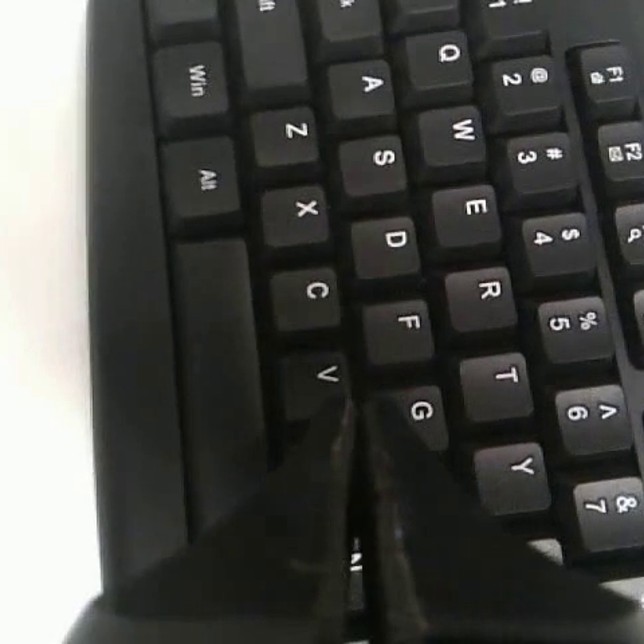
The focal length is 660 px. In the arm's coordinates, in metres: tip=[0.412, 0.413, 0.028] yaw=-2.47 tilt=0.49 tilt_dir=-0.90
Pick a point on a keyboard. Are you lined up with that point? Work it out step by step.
Keyboard: pixel (436, 207)
Where the gripper would land: (355, 469)
Offset right in the image ≈ 0.017 m
Offset up in the image ≈ 0.057 m
Image right, in the arm's axes = (cos(yaw), sin(yaw)) = (cos(-2.47), sin(-2.47)) = (-0.783, -0.622)
Image up, in the arm's axes = (-sin(yaw), cos(yaw)) = (0.622, -0.783)
Move = offset right · image right + offset up · image up = 0.017 · (-0.783, -0.622) + 0.057 · (0.622, -0.783) = (0.022, -0.055) m
Goal = tip + move = (0.412, 0.413) + (0.022, -0.055) = (0.434, 0.358) m
Distance to move = √(0.022² + (-0.055)²) = 0.059 m
Lined up (within 0.02 m)? 0.059 ≥ 0.02, so no
